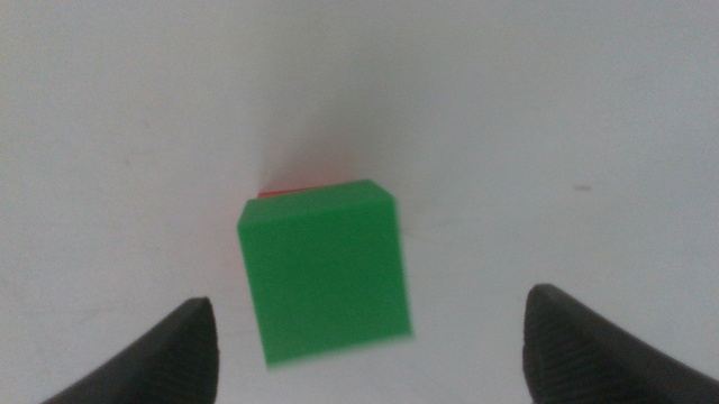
| further back: pixel (x=322, y=269) or pixel (x=530, y=246) | pixel (x=530, y=246) |
| pixel (x=636, y=218) camera depth (centimeters) | 27.1 |
| range pixel (x=624, y=288) to the green cube seen at (x=324, y=269) (centimeters) | 20.0 |
| distance from camera to the green cube seen at (x=324, y=269) (centimeters) | 15.1 |
